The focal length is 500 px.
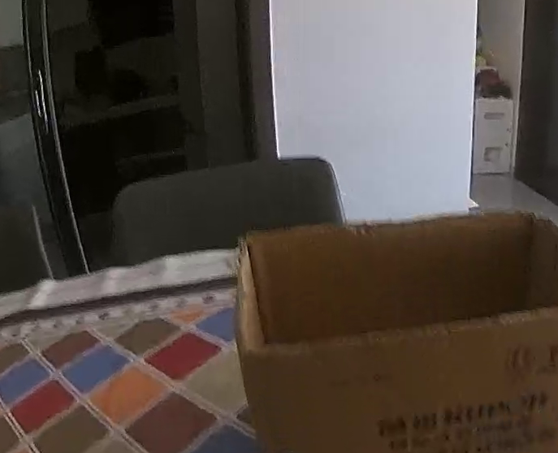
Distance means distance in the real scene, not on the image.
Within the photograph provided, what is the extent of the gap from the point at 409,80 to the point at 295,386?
4.381ft

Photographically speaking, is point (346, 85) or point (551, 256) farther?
point (346, 85)

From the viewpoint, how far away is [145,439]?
39.7 cm

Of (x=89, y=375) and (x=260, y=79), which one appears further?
(x=260, y=79)

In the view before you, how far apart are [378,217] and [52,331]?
3.737ft

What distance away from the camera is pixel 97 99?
11.281ft

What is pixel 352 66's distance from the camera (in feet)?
4.582

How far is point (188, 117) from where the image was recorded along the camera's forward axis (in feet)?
5.612

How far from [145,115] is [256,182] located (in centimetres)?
274.2

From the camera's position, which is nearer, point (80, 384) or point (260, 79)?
point (80, 384)

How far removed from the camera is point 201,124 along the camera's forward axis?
1695mm

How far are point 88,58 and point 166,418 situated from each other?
138.85 inches

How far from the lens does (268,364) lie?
23.2cm

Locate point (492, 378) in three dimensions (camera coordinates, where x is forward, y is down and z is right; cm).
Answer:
(23.9, 8.0, 11.3)

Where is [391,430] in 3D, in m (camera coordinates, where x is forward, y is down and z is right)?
(0.251, 0.111, 0.059)

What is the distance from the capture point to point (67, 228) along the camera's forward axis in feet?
5.356

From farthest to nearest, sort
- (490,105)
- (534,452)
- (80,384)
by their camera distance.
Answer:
(490,105) → (80,384) → (534,452)

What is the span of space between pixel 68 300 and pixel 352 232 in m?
0.499

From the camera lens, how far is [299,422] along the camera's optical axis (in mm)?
246

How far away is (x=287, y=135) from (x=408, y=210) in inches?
17.86

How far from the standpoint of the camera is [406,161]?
1.502m

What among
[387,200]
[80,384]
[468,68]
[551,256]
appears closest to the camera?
[551,256]

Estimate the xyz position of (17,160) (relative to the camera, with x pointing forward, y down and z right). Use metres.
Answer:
(2.959, -0.515, -1.735)
